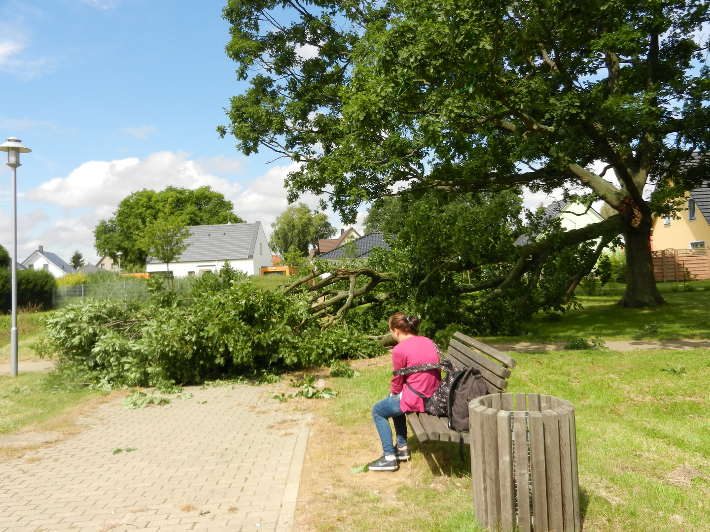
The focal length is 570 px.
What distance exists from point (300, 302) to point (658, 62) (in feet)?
43.8

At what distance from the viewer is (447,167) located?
650 inches

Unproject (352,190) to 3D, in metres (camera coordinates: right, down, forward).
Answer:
(-0.06, -2.12, 16.16)

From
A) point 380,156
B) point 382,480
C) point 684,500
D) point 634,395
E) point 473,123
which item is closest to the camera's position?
point 684,500

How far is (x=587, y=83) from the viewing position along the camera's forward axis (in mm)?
17953

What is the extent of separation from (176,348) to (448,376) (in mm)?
5857

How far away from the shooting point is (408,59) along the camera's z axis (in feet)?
35.9

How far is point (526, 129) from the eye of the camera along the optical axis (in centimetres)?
1298

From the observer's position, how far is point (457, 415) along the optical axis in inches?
177

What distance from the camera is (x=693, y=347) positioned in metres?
10.4

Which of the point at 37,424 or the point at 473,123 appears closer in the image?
the point at 37,424

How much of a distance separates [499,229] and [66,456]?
32.8 ft

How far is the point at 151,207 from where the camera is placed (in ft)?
215

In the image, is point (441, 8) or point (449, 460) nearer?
point (449, 460)

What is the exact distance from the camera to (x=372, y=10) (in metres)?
19.4

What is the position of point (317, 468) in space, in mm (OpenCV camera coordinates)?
(-347, 1868, 5266)

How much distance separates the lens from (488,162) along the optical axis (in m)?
16.9

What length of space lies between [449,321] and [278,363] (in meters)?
4.67

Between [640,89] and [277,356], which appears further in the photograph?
[640,89]

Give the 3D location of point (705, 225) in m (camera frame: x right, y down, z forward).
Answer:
(22.38, -2.59, 36.47)

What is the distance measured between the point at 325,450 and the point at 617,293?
77.0 ft

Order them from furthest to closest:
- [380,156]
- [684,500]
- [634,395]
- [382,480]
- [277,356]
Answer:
1. [380,156]
2. [277,356]
3. [634,395]
4. [382,480]
5. [684,500]

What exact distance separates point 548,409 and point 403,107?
929 centimetres
